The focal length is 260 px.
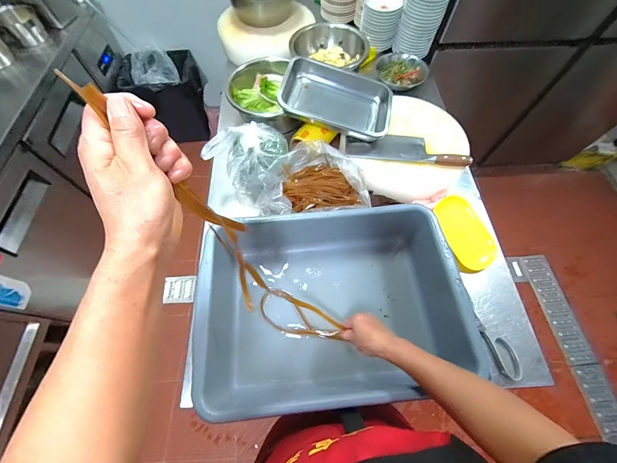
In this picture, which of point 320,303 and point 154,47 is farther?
point 154,47

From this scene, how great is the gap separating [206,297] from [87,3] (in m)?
1.440

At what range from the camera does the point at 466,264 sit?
0.657 m

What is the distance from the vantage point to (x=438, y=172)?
711 millimetres

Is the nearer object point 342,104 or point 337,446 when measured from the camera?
point 337,446

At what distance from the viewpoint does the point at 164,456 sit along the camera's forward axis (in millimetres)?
1055

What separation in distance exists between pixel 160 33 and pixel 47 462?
177.2 centimetres

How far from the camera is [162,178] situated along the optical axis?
0.677 feet

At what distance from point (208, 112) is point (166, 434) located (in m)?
1.647

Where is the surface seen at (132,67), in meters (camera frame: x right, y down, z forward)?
(-0.906, -0.848, 1.348)

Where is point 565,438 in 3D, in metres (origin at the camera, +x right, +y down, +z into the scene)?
(0.282, 0.227, 0.287)

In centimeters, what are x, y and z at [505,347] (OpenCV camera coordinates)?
(43.9, 25.8, 58.1)

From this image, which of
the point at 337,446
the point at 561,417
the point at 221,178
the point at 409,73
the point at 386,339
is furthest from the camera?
the point at 561,417

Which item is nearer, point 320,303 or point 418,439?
point 418,439

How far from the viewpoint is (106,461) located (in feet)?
0.653

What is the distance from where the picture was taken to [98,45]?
123.5 centimetres

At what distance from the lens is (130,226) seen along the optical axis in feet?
0.637

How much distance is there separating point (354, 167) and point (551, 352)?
1589mm

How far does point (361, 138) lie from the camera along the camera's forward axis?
0.724 m

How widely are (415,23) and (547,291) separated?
172.0cm

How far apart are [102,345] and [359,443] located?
0.255 metres

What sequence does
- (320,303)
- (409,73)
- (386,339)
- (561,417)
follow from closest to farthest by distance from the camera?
(386,339) → (320,303) → (409,73) → (561,417)

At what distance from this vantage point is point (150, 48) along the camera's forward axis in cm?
134.6
